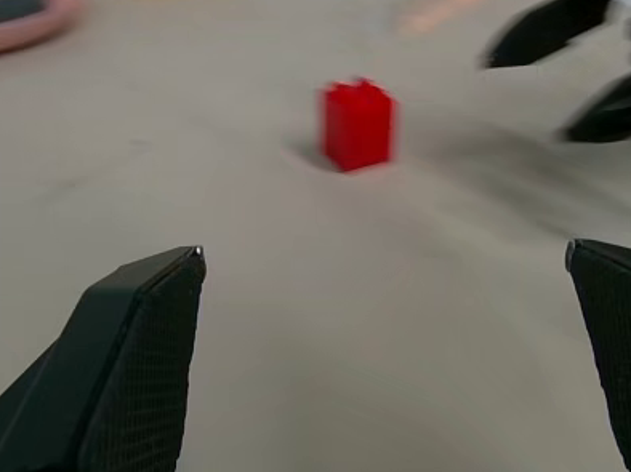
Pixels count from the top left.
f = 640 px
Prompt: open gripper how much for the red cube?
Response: 0.039 m

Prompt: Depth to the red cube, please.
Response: 0.332 m

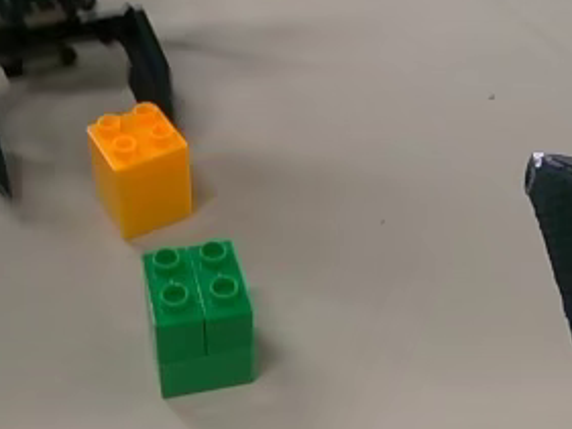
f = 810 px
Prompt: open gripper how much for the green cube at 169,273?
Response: 0.016 m

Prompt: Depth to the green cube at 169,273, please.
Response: 0.246 m

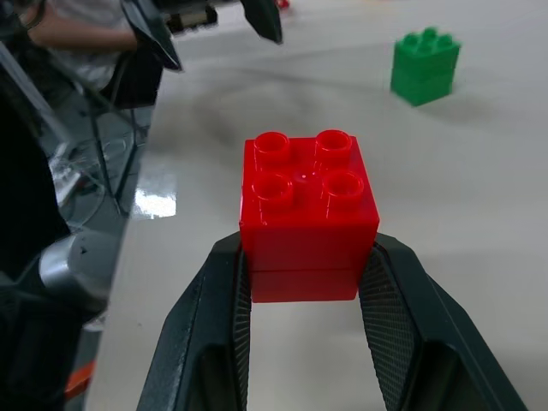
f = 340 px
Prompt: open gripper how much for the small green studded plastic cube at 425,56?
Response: 0.040 m

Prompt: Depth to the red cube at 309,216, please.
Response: 0.075 m

